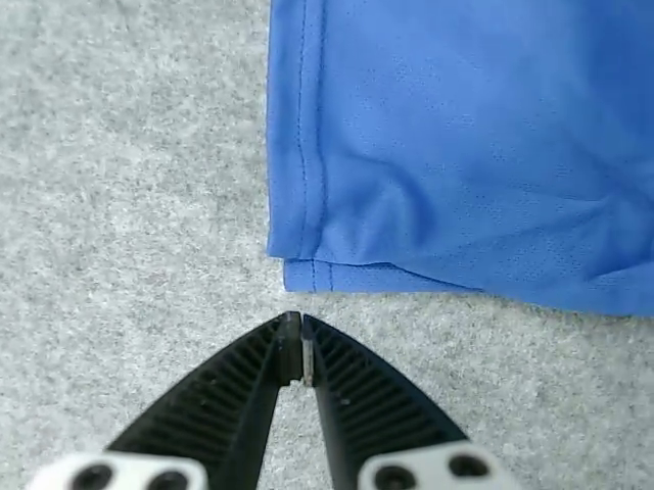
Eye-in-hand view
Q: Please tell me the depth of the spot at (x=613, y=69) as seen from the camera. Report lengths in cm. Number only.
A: 14.9
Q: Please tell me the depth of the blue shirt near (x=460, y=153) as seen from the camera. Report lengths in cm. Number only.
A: 15.9
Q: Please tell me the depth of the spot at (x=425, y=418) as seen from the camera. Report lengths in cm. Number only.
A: 8.8
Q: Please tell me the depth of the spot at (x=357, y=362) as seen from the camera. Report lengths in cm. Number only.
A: 10.8
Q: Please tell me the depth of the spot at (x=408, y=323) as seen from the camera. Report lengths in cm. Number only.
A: 17.8
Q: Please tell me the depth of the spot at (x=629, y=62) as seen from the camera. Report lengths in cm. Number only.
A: 14.9
